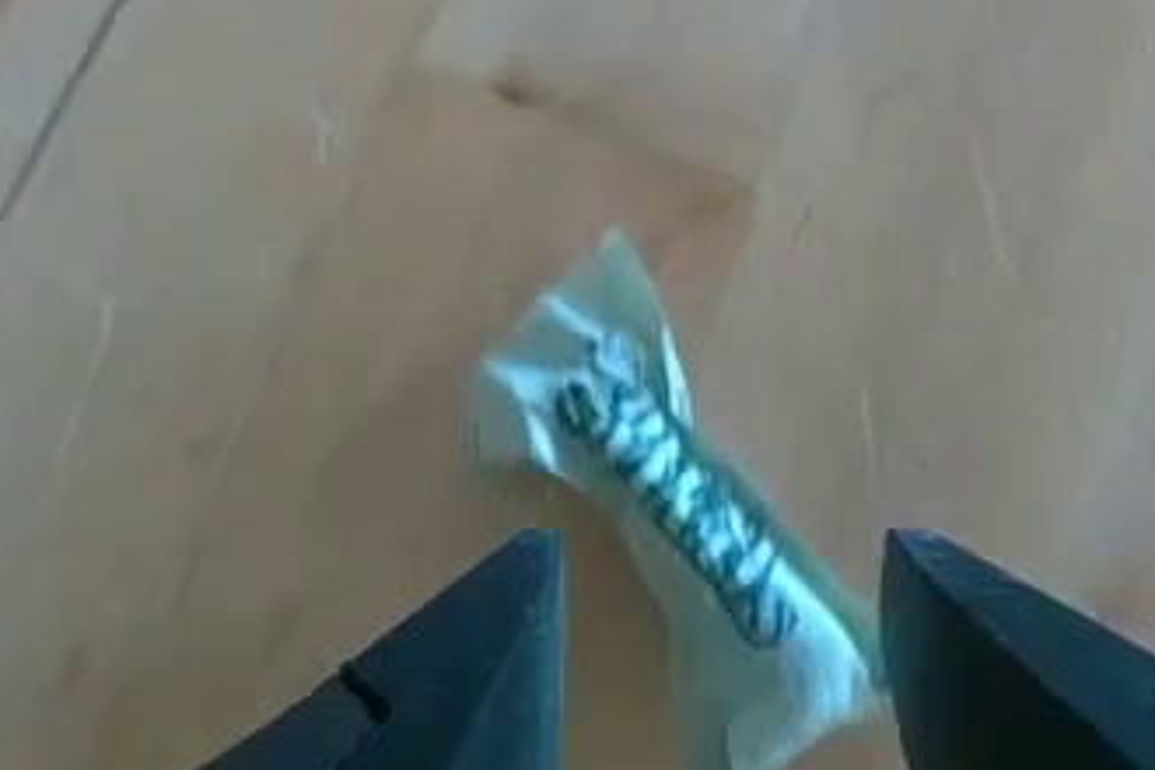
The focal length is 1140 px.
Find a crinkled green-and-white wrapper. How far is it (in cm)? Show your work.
Location: (582, 379)
Edge pixels: (530, 312), (810, 740)
Span in pixels = sqrt((810 - 530)^2 + (740 - 312)^2) = 511 px
Real span: about 5.3 cm
Distance from the camera = focal length * real span / span in pixels = 1140 * 5.3 / 511 = 11.8 cm
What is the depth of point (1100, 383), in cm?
13.1
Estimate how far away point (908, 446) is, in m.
0.13
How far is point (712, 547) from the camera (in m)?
0.11
